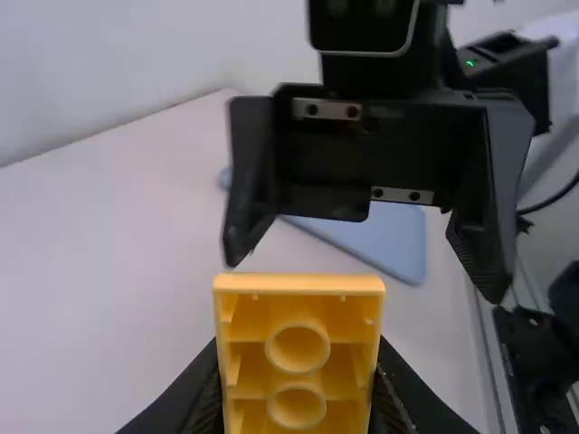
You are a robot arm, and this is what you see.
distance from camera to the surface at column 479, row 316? It's roughly 0.564 meters from the lens.
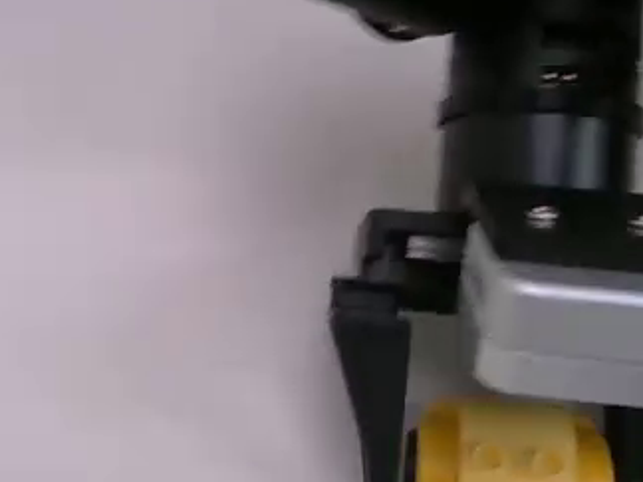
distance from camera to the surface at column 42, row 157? It's roughly 0.336 meters from the lens.
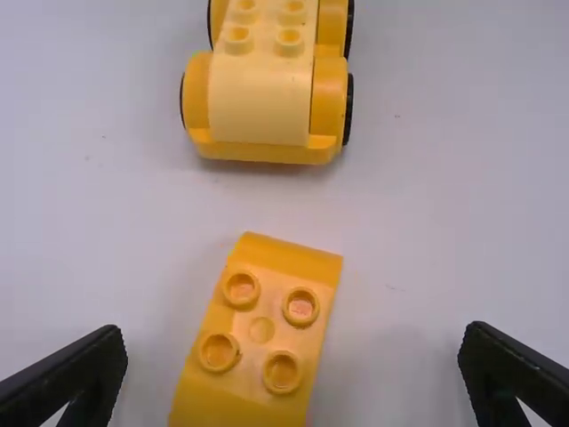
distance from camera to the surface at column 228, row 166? It's roughly 0.137 meters from the lens.
